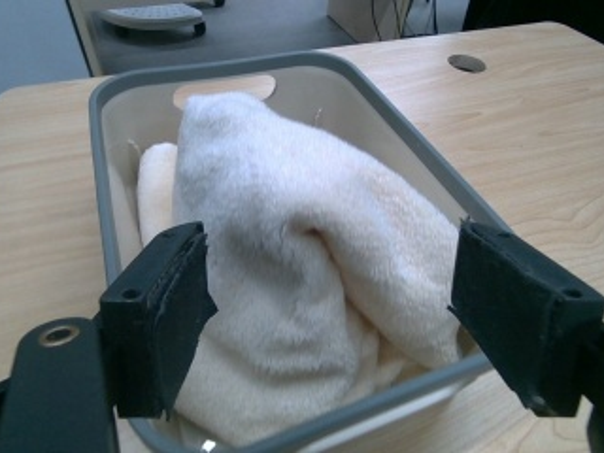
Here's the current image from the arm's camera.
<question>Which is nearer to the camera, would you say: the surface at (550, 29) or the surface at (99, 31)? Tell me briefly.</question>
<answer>The surface at (550, 29) is nearer the lens.</answer>
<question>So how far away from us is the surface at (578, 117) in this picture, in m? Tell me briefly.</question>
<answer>That's 0.469 metres.</answer>
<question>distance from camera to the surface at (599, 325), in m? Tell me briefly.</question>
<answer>Looks like 0.068 metres.</answer>
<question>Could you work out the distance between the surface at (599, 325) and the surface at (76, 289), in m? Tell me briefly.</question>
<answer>Close to 0.285 metres.</answer>
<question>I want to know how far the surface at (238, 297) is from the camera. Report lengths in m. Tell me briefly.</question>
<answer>About 0.170 metres.</answer>
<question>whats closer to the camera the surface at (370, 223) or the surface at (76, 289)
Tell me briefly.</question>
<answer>The nearer one is the surface at (370, 223).</answer>
